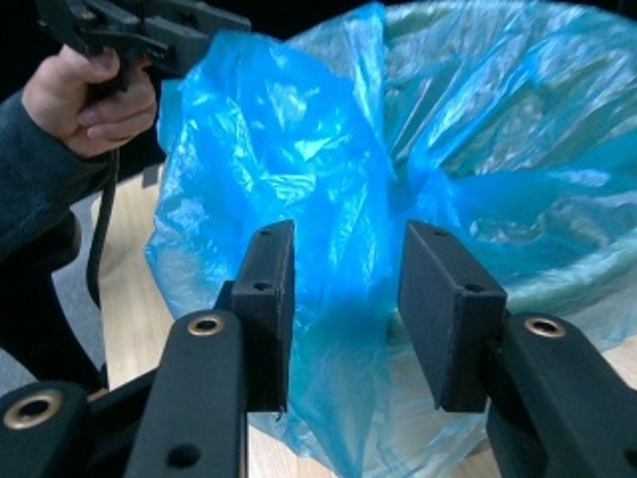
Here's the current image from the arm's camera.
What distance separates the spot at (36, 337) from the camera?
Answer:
approx. 0.484 metres
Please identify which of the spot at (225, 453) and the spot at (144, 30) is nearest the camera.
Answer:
the spot at (225, 453)
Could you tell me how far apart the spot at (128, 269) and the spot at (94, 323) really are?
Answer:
approx. 0.945 metres
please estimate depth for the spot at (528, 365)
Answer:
approx. 0.058 metres
